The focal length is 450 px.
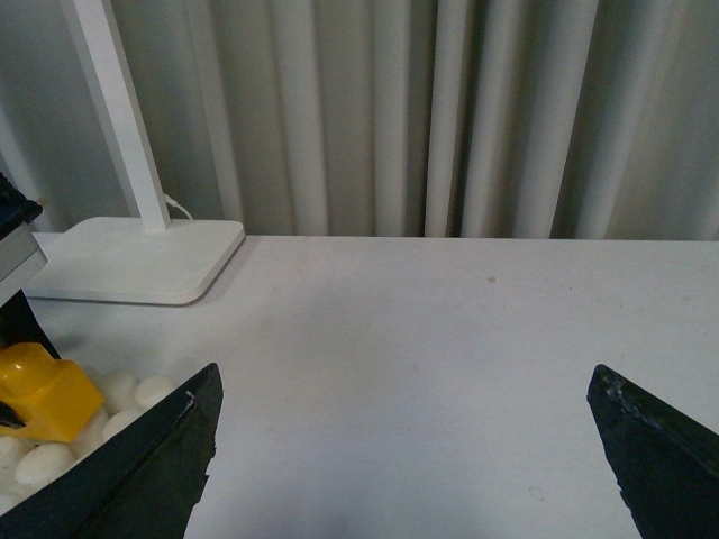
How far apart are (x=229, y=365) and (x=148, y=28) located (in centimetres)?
39.6

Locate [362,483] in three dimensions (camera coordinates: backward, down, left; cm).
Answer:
(-25.8, 12.1, -0.1)

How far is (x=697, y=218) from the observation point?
1.726 ft

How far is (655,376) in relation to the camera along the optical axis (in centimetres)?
32.5

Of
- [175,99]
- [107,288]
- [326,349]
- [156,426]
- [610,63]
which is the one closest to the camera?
[156,426]

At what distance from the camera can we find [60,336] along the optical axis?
15.16 inches

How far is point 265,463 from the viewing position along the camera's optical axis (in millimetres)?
272

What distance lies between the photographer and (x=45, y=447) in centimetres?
25.0

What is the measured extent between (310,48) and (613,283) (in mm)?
389

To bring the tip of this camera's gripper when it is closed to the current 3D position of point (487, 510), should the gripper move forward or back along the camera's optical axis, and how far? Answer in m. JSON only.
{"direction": "forward", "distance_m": 0.141}

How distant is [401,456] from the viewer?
27.3 cm

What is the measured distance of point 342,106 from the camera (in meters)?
0.515

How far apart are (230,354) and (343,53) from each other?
0.339 m

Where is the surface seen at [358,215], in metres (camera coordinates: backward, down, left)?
(-0.585, -0.078, 0.001)

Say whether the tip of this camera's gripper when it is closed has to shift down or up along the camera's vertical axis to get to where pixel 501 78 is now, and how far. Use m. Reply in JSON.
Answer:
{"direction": "up", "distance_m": 0.224}

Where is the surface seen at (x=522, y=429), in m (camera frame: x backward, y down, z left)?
(-0.288, 0.100, -0.105)

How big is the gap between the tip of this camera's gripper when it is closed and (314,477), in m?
0.191

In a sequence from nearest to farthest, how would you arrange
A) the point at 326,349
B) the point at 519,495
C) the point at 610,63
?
the point at 519,495
the point at 326,349
the point at 610,63

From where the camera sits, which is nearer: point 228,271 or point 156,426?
point 156,426

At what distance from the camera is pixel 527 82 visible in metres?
0.472

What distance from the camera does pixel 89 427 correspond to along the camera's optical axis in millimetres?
264

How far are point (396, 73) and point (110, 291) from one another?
35.7 centimetres

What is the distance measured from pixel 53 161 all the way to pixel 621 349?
2.243 ft

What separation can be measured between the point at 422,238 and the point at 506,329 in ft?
0.624

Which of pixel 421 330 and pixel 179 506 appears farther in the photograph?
pixel 421 330

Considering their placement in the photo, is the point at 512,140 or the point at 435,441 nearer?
the point at 435,441

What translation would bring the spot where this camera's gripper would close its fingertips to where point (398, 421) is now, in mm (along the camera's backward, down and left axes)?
(-196, 75, -17)
